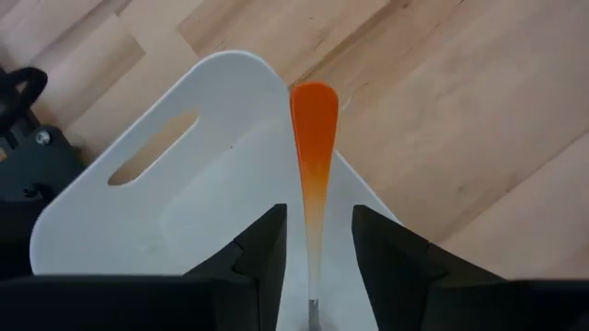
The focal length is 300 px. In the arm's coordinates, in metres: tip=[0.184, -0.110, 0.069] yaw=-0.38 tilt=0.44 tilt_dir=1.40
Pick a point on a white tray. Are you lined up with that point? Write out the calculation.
White tray: pixel (166, 211)
Where the gripper would land: (325, 208)
Offset right in the image ≈ -0.112 m
Offset up in the image ≈ -0.003 m
Image right, in the arm's axes = (cos(yaw), sin(yaw)) = (cos(-0.38), sin(-0.38)) = (0.929, -0.371)
Image up, in the arm's axes = (-sin(yaw), cos(yaw)) = (0.371, 0.929)
Move = offset right * image right + offset up * image up = -0.112 * (0.929, -0.371) + (-0.003) * (0.371, 0.929) = (-0.105, 0.039) m
New position = tip + move = (0.184, -0.110) + (-0.105, 0.039) = (0.079, -0.071) m
Length of the move = sqrt((-0.105)^2 + 0.039^2) = 0.112 m
Lined up (within 0.02 m)? 0.112 >= 0.02, so no
